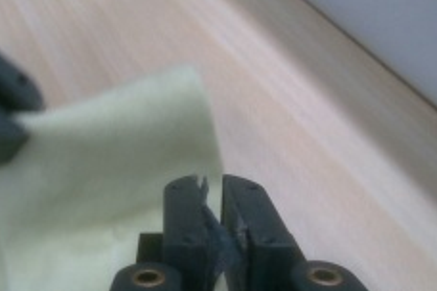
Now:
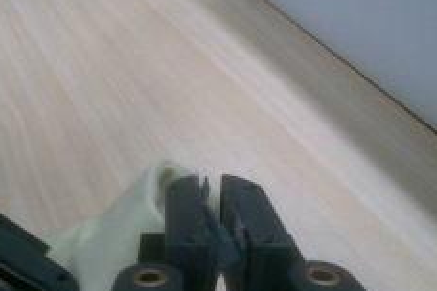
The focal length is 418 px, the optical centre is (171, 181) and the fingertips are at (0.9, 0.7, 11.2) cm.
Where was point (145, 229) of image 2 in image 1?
[143, 228]
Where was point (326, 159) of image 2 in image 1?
[336, 152]
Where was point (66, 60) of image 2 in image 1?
[51, 31]
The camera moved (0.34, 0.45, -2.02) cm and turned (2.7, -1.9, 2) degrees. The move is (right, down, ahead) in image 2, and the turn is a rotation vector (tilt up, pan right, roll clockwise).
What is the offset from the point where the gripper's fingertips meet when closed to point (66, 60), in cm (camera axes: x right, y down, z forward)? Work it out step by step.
Same point in image 1: (51, 31)
Lens distortion: small
With the camera's turn undone = (51, 31) rotated by (-2.7, 1.9, -2) degrees = (63, 58)
Shift in x = 63 − 66 = -3 px, too small to triangulate
Estimated depth ≈ 26.3 cm
Right of the camera = (x − centre x) × depth / focal length = (66 − 171) × 26.3 / 418 = -6.6 cm
Down from the camera = (y − centre y) × depth / focal length = (60 − 181) × 26.3 / 418 = -7.6 cm
From the fingertips = (right, down, depth) − fingertips = (-6.6, -7.6, 26.3) − (0.9, 0.7, 11.2) = (-7.5, -8.3, 15.1) cm
Between the fingers? no
